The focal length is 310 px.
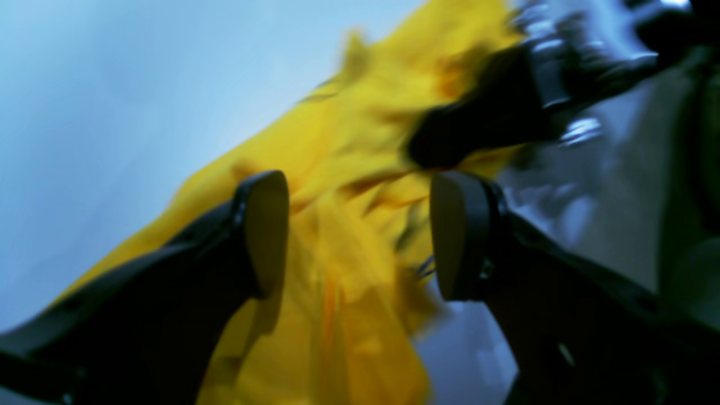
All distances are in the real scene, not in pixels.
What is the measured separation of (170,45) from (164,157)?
0.08m

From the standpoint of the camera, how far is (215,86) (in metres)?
0.20

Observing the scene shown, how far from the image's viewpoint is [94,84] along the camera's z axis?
7.42 inches

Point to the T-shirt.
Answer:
(348,185)

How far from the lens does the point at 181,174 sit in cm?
18.8

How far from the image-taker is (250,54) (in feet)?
0.70

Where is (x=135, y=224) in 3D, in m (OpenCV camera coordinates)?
(-0.135, 0.011, 0.177)

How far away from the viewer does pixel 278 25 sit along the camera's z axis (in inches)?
8.79

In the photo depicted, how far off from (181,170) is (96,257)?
0.216 feet

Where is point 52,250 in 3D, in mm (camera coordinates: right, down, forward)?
(-172, 25, 165)

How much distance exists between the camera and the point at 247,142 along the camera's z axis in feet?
0.65

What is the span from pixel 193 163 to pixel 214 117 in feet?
0.11

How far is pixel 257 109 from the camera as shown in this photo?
0.21 meters

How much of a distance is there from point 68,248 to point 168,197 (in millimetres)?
56

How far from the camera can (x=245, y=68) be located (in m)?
0.21
